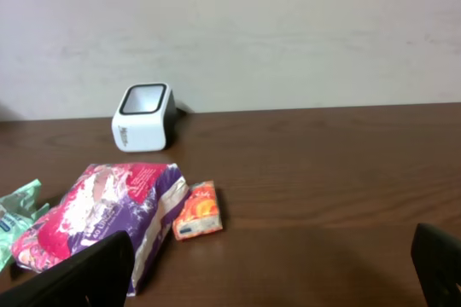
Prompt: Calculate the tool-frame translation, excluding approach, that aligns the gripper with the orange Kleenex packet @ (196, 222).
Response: Left: 3.0 inches, then down: 4.7 inches.

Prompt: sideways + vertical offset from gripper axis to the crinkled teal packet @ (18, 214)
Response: Left: 10.2 inches, then down: 4.2 inches.

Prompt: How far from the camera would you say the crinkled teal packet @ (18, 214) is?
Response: 11.2 inches.

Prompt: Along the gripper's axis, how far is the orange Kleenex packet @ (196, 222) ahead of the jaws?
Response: 6.5 inches.

